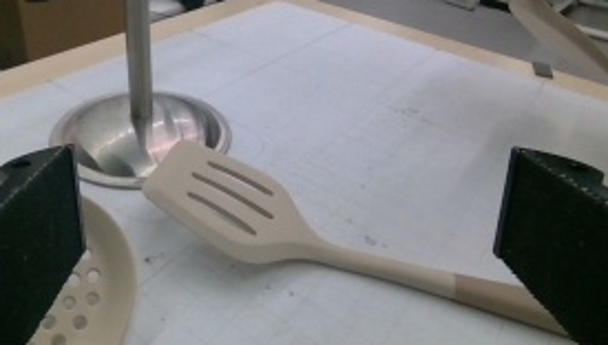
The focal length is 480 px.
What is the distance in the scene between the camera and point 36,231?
2.85 inches

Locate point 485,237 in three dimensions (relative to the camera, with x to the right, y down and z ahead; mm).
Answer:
(123, 44, 355)

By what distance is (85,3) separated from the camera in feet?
5.445

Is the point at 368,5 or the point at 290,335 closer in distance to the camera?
the point at 290,335

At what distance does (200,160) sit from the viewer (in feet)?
1.018

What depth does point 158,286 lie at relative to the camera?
27.4 centimetres

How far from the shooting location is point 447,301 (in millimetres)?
302

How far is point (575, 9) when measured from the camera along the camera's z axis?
3299 mm

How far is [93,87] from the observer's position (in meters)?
0.447

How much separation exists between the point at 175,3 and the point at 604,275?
2.626 m

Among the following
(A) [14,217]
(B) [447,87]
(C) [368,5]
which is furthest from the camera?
(C) [368,5]

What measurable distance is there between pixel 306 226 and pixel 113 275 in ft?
0.401

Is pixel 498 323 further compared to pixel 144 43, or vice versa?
pixel 144 43

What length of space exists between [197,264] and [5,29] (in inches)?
67.12

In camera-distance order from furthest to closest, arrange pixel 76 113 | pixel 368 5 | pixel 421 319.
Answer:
pixel 368 5, pixel 76 113, pixel 421 319

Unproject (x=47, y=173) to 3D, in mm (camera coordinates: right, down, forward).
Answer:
(-43, 0, 76)

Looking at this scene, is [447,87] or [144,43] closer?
[144,43]

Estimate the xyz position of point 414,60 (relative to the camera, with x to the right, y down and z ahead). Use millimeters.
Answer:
(133, -138, 604)

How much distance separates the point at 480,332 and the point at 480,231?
0.090 metres

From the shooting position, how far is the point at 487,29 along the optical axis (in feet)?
9.000

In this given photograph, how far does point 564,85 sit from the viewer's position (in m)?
0.606

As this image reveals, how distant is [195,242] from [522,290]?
7.75 inches

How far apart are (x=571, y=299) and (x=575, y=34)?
1.253 ft
